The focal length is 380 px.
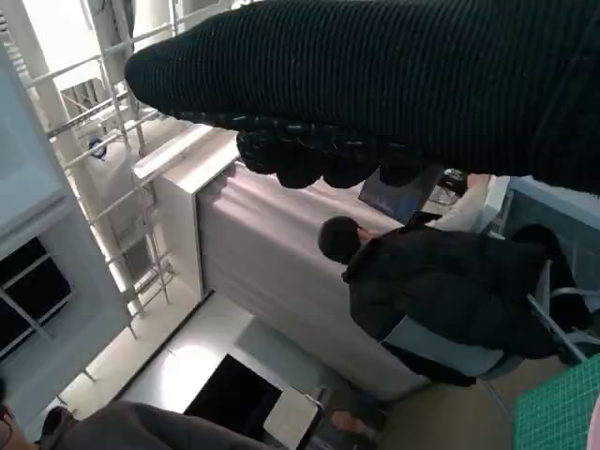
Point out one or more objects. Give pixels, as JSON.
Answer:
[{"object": "dark jacket", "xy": [441, 292]}]

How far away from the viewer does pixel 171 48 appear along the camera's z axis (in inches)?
3.05

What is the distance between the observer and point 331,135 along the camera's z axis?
0.07 metres

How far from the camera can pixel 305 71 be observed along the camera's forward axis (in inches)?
2.56

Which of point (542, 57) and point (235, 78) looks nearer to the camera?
point (542, 57)

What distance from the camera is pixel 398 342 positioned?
1090 mm

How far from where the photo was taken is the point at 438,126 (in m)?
0.06

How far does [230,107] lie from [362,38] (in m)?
0.03

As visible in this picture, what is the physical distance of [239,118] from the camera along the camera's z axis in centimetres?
7.7

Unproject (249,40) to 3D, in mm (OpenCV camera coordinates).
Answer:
(-9, -33, 68)

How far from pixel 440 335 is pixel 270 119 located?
1099 mm

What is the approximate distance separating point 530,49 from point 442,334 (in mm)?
1098

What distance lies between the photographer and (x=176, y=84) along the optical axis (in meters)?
0.08

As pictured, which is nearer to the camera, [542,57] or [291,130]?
[542,57]

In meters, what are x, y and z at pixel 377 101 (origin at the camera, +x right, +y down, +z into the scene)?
(0.013, -0.020, 0.062)

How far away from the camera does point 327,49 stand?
0.06 m
